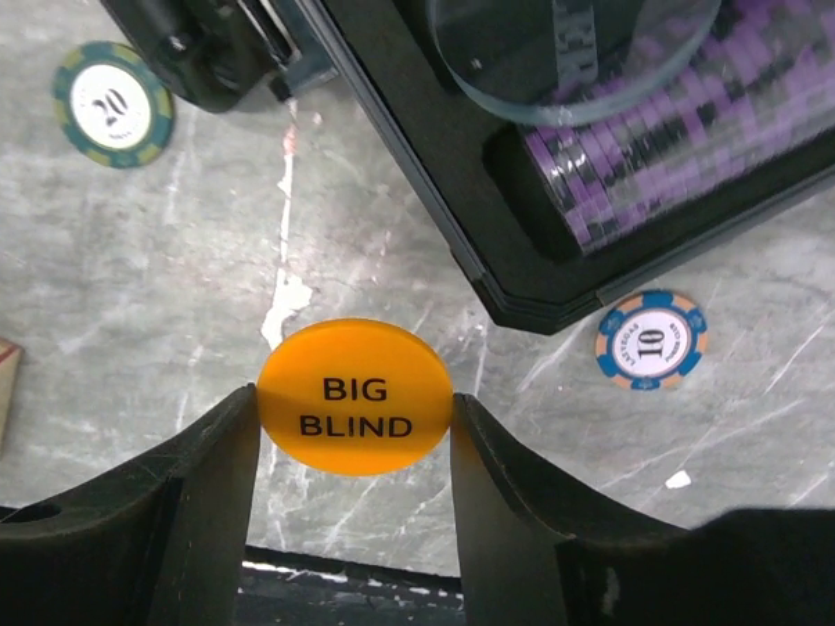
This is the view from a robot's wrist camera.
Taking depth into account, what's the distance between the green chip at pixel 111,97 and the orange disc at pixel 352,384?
I'd say 134 mm.
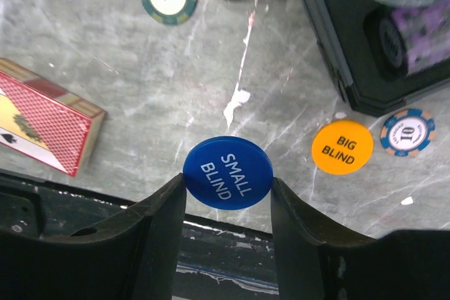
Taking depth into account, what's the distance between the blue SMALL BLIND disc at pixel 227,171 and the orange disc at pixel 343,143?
I'd say 121 mm.
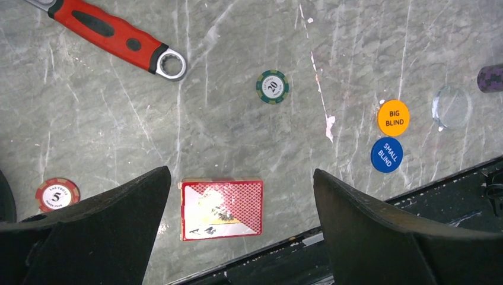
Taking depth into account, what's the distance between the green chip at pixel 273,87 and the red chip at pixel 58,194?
I'd say 261 mm.
